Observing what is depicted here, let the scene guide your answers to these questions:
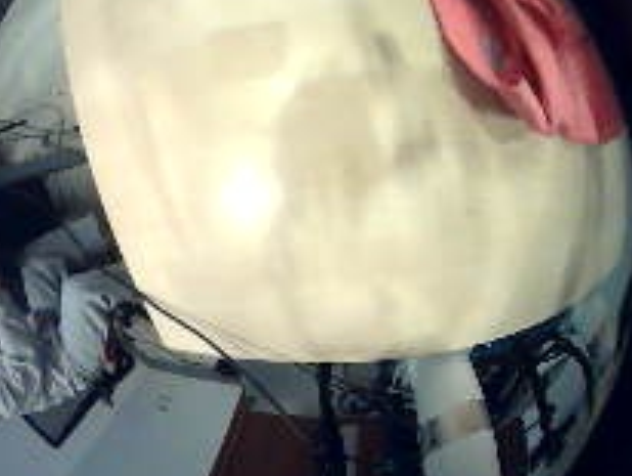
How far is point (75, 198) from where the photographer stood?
876 mm

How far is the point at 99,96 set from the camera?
5.66 inches

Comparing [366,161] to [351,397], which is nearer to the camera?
[366,161]

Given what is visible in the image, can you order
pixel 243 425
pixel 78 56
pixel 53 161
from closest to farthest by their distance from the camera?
1. pixel 78 56
2. pixel 53 161
3. pixel 243 425

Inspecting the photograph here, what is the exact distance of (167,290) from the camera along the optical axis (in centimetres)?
24.9

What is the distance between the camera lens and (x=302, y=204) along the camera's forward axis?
20.6cm

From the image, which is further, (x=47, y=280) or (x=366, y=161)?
(x=47, y=280)

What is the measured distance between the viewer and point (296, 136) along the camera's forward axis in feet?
0.598

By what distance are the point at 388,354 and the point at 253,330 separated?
177mm

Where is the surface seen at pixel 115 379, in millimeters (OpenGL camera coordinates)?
(-869, -704, -685)

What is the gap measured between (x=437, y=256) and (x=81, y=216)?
171.5cm

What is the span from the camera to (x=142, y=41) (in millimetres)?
129

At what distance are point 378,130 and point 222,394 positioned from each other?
5.652ft

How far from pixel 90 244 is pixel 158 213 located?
99.8 centimetres

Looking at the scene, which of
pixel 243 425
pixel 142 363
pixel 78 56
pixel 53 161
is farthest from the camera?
pixel 142 363

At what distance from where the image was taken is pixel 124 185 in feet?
0.619

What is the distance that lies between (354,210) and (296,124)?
8.8cm

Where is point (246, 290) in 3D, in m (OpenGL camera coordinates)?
(-0.074, -0.059, -0.246)

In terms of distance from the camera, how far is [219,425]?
1097 mm

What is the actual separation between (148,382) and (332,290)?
74.91 inches

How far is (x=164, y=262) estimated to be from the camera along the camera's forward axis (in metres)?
0.231

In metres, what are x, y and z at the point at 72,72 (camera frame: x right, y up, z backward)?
(-0.260, 0.206, -0.123)

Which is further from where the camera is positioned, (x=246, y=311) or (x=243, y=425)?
(x=243, y=425)
